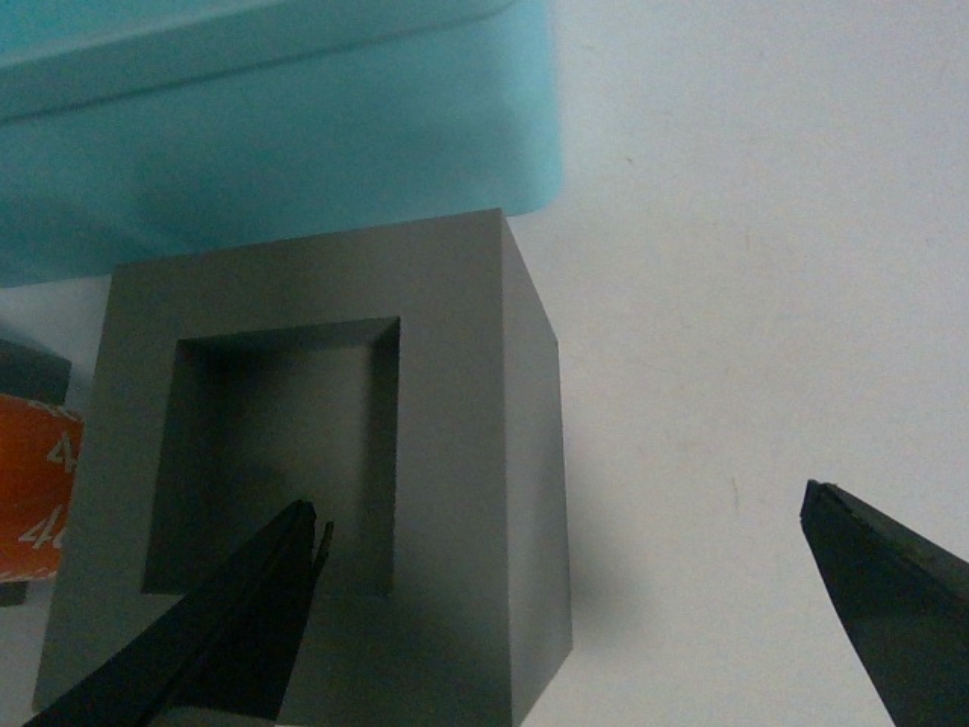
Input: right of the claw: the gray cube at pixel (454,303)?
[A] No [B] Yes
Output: A
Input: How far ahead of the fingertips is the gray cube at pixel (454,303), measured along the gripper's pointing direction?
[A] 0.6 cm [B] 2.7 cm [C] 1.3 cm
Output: B
